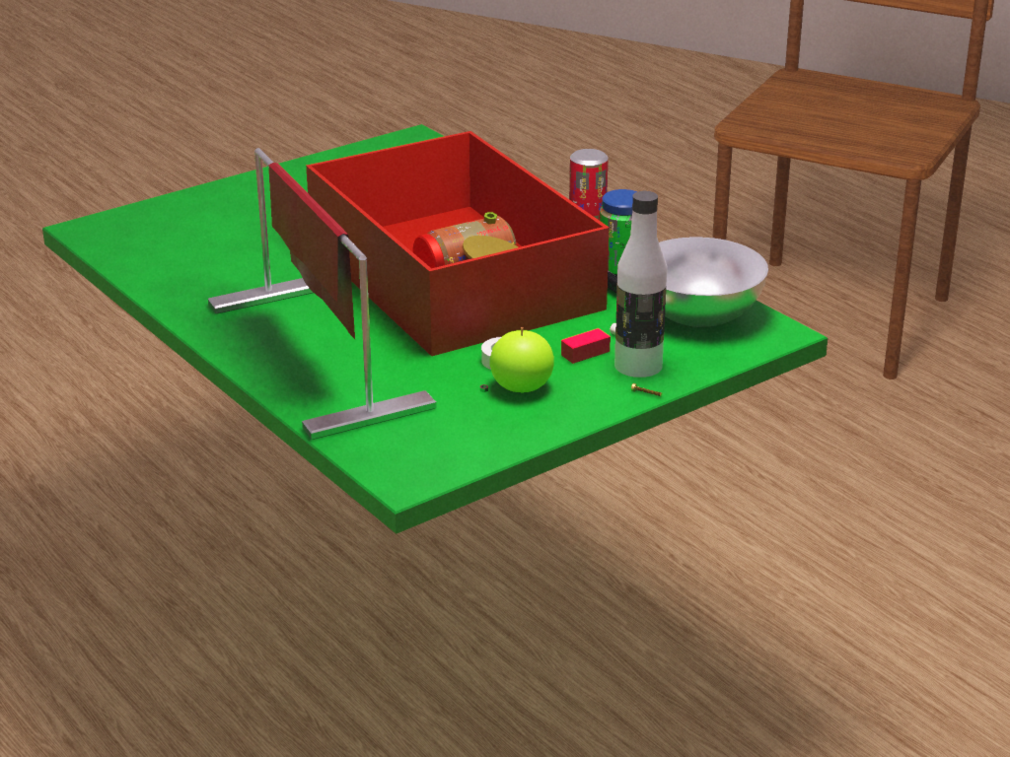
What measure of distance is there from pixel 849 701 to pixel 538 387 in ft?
2.879

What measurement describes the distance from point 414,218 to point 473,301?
392mm

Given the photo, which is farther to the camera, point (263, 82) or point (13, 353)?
point (263, 82)

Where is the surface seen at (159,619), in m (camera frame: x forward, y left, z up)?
(2.880, 0.561, -0.391)

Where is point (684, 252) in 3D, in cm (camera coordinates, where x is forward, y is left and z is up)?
(238.5, -24.0, 16.9)

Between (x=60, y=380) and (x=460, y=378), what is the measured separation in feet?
5.227

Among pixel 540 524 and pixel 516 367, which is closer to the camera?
pixel 516 367

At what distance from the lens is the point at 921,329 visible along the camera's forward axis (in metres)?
3.735

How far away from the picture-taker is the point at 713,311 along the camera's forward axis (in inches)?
88.66

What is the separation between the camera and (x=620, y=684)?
2.736 metres

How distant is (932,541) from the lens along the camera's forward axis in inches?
120.69

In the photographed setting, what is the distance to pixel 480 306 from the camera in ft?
7.372

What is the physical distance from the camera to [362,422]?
6.859 ft

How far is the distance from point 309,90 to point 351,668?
8.371 feet

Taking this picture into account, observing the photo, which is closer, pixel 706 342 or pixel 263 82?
pixel 706 342

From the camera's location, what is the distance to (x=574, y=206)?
2.351m

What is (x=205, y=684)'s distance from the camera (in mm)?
2738

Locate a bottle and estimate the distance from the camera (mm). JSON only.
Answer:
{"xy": [641, 294], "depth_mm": 2140}
